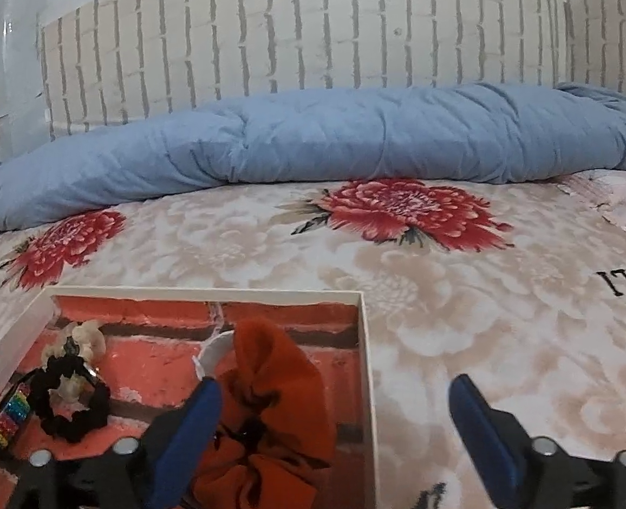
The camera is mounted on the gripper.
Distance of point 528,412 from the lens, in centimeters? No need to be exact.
17cm
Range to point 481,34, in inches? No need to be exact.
31in
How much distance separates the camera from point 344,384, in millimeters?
211mm
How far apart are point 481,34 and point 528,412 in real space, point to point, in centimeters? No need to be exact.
110cm
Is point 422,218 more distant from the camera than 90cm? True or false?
False
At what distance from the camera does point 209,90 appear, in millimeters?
885mm
